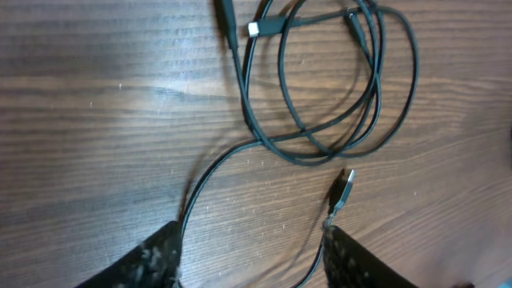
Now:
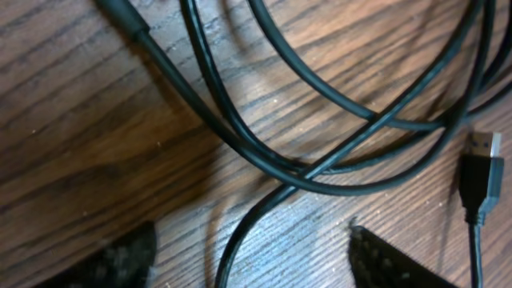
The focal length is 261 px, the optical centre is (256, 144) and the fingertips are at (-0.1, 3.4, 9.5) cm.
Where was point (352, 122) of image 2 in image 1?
[294, 130]
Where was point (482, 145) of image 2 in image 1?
[346, 175]
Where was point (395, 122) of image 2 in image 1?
[312, 138]
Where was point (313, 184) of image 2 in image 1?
[271, 144]
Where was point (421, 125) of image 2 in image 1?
[323, 147]
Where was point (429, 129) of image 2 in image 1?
[325, 152]
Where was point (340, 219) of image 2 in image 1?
[268, 182]
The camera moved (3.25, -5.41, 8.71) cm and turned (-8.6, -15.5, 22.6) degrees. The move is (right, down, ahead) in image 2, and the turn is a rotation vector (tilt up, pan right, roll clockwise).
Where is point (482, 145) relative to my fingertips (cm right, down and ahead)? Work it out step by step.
Match in image 1: (346, 175)
Lens distortion: small
Without the rotation = (346, 175) rotated by (8.6, 15.5, -22.6) degrees = (432, 80)
Disparity in y = 80 − 145 = -65 px
Pixels from centre = 80 − 144 = -64 px
Depth = (focal length × move down − pixels from centre × move ahead) ÷ disparity = (261 × (-5.41) − (-64) × 8.71) ÷ (-65) = (-1412.01 − (-557.44)) ÷ (-65) = -854.57 ÷ (-65) = 13.1 cm
Right of the camera ≈ 11.5 cm
Down from the camera ≈ 0.0 cm
From the fingertips = (right, down, depth) − fingertips = (11.5, 0.0, 13.1) − (-0.1, 3.4, 9.5) = (11.6, -3.4, 3.6) cm
Between the fingers? no
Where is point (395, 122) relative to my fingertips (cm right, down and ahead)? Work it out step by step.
Match in image 1: (312, 138)
Lens distortion: small
Without the rotation = (312, 138) rotated by (8.6, 15.5, -22.6) degrees = (377, 58)
Disparity in y = 58 − 122 = -64 px
Pixels from centre = 58 − 144 = -86 px
Depth = (focal length × move down − pixels from centre × move ahead) ÷ disparity = (261 × (-5.41) − (-86) × 8.71) ÷ (-64) = (-1412.01 − (-749.06)) ÷ (-64) = -662.95 ÷ (-64) = 10.4 cm
Right of the camera = (x − centre x) × depth ÷ focal length = (395 − 256) × 10.4 ÷ 261 = 5.5 cm
Down from the camera = (y − centre y) × depth ÷ focal length = (122 − 144) × 10.4 ÷ 261 = -0.9 cm
From the fingertips = (right, down, depth) − fingertips = (5.5, -0.9, 10.4) − (-0.1, 3.4, 9.5) = (5.6, -4.3, 0.9) cm
Between the fingers? no
